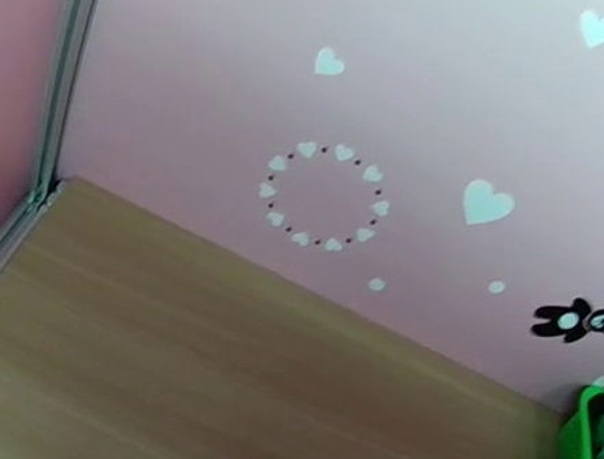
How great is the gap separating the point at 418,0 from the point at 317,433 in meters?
0.526

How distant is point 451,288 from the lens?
2.633 feet

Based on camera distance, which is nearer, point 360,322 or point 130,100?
point 130,100

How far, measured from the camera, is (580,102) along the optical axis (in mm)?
597

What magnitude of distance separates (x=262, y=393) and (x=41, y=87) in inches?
18.84

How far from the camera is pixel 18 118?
2.077 ft

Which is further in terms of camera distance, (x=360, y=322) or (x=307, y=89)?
(x=360, y=322)

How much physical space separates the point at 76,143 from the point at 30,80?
0.520 feet

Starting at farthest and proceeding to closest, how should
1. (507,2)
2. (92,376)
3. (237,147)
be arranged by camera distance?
(237,147) > (92,376) > (507,2)

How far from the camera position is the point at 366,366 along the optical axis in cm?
80.4

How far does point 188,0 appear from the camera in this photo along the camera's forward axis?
613 millimetres

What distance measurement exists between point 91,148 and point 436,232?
487 millimetres

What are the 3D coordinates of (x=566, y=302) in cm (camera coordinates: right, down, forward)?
(39.1, 10.1, 77.7)

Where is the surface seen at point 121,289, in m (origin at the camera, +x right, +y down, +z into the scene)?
(-0.229, 0.075, 0.707)

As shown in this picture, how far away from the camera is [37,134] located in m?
0.715

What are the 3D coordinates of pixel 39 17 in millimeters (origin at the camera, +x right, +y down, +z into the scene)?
(-285, -239, 553)

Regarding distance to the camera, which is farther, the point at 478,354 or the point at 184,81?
the point at 478,354

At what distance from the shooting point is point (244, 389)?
2.270ft

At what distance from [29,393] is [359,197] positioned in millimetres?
468

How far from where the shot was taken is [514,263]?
0.756 metres

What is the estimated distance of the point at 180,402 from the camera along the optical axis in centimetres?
64.1

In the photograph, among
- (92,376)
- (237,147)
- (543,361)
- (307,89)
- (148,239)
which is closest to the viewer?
(92,376)

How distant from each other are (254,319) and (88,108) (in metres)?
0.365
